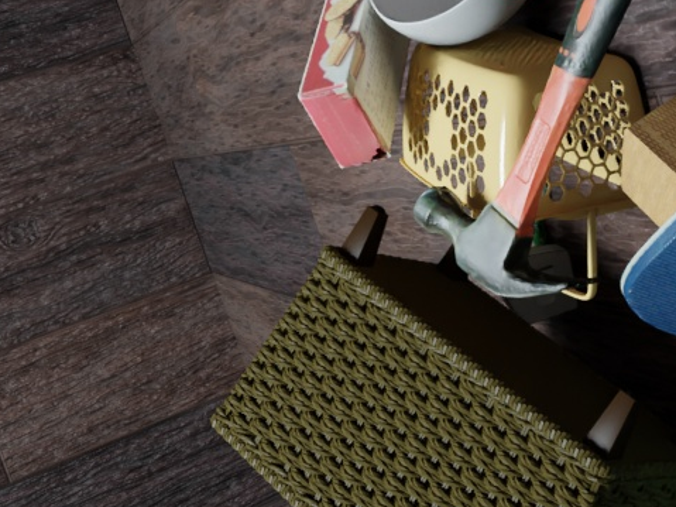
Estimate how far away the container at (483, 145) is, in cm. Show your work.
Edge pixels: (417, 46), (591, 298)
True size ~ 21.6 cm
Size in pixels = sqrt((591 - 417)**2 + (298 - 46)**2) = 306 px
Focal length ~ 1290 px
Distance from the camera = focal length * true size / size in pixels = 1290 * 21.6 / 306 = 91.1 cm
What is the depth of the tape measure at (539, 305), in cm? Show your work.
Edge pixels: (537, 243), (537, 323)
True size ~ 6.4 cm
Size in pixels = 323 - 243 = 80 px
Distance from the camera = focal length * true size / size in pixels = 1290 * 6.4 / 80 = 103.2 cm
